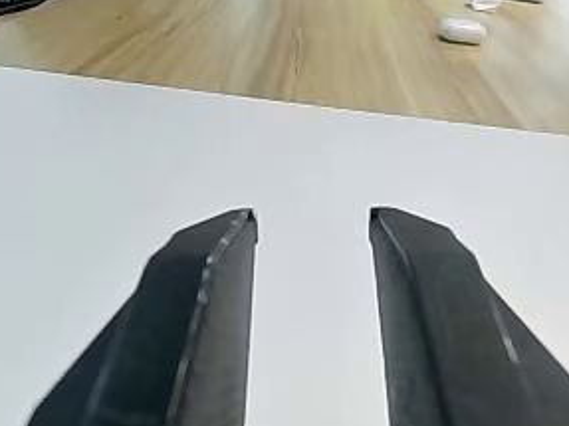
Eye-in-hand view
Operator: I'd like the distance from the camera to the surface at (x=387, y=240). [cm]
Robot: 8.3
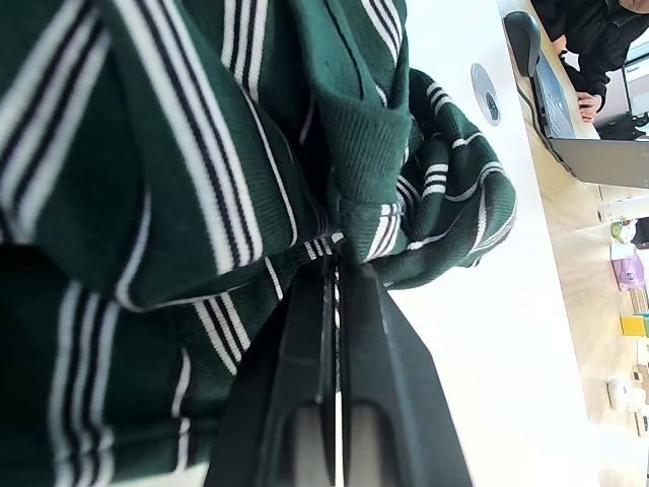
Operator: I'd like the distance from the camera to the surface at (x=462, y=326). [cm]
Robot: 20.7
